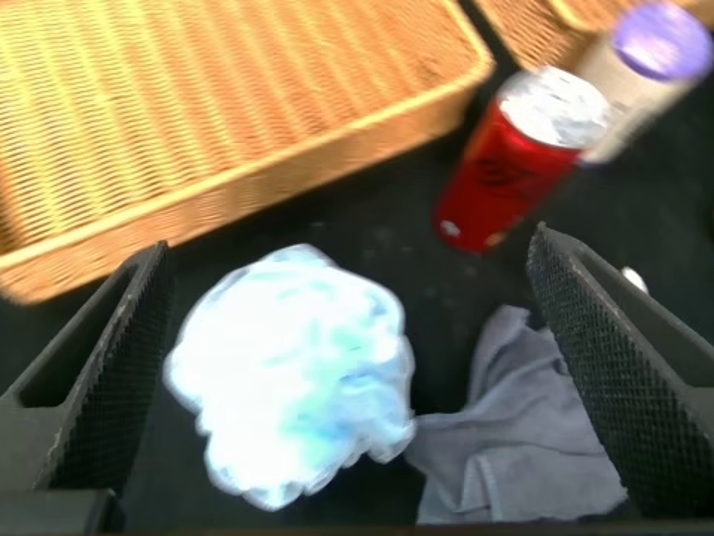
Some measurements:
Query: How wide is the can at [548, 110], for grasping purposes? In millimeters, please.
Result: 55
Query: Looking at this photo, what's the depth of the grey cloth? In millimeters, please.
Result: 301
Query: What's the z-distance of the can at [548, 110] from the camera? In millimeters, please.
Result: 254
